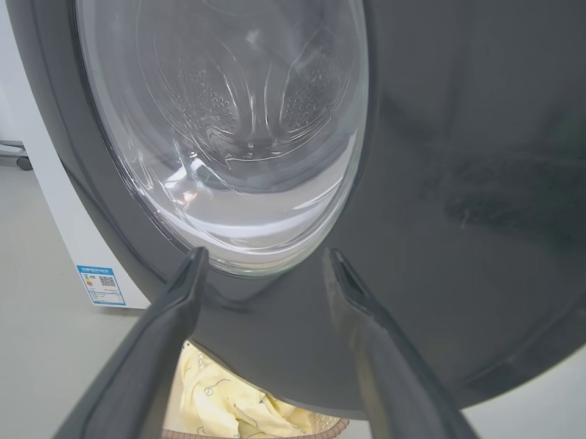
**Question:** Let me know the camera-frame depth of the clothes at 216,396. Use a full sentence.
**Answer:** The z-distance from the camera to the clothes at 216,396 is 15.0 inches.

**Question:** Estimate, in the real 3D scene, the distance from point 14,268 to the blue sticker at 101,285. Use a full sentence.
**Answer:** Point 14,268 and the blue sticker at 101,285 are 13.0 inches apart.

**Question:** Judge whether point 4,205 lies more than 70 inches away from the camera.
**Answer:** No.

